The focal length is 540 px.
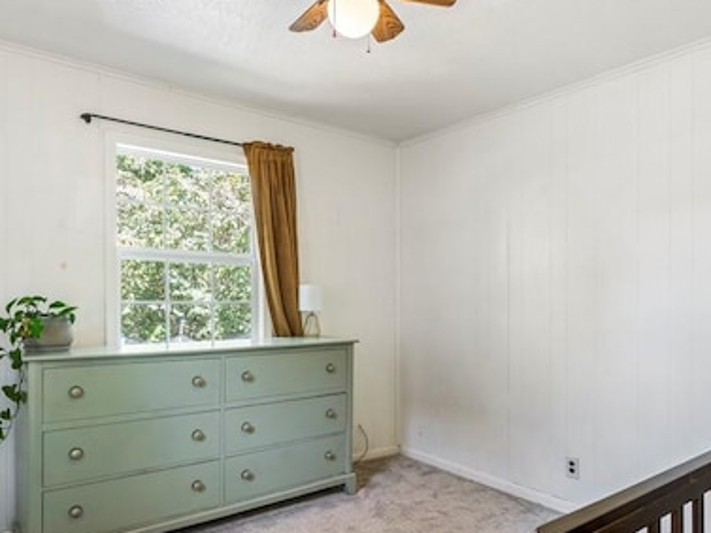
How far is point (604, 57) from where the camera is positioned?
2660mm

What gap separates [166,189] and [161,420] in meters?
1.38

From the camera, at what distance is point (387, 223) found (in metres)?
4.11

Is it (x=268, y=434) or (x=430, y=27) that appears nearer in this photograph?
(x=430, y=27)

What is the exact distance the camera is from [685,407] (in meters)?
2.42

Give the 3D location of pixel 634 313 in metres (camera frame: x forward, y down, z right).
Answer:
(2.65, 0.24, 1.43)

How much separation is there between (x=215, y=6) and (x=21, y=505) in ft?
7.65

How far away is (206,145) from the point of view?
333 centimetres

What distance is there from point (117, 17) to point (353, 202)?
191 cm

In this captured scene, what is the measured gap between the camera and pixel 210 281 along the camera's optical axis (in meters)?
3.37

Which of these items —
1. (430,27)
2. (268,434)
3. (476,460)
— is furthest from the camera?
(476,460)

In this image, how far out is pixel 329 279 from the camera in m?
3.79

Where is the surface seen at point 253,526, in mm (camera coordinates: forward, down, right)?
(2726, 1348, -520)

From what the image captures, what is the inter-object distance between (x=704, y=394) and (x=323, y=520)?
198 cm

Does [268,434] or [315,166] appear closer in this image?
[268,434]

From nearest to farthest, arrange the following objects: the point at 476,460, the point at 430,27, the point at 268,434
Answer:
the point at 430,27, the point at 268,434, the point at 476,460

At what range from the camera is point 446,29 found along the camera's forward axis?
2.44 m

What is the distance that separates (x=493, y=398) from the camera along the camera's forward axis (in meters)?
3.35

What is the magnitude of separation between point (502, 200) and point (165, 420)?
7.57ft

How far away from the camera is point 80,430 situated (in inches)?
93.5

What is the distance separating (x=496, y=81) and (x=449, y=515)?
2.41 meters

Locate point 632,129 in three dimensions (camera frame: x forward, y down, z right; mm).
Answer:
(2717, -701, 1426)
